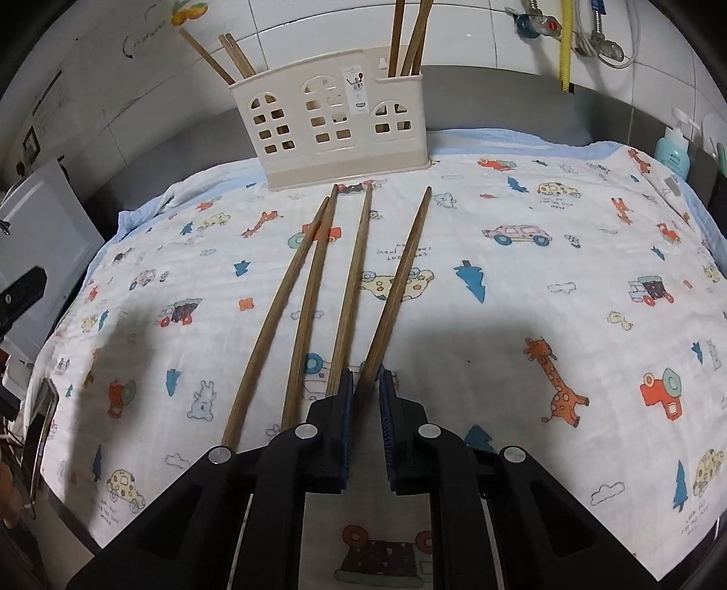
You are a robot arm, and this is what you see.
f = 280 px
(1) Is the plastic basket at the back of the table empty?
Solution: No, the basket has several sticks standing in it.
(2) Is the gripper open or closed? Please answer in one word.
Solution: Open
(3) How much distance separates the camera from the cream utensil holder located at <333, 131>? Give it in centimeters.
Solution: 24.1
(4) Quick one: depth of point <206, 445>? Give it in centimeters.
Solution: 12.4
(5) Tell me the distance from the viewpoint to the cartoon-print cloth located at <523, 290>. Give it in centimeters.
Solution: 15.2
(6) Camera distance of point <147, 161>? Give it in centimeters.
Solution: 32.5
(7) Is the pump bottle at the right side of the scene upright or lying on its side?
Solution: The pump bottle is upright.
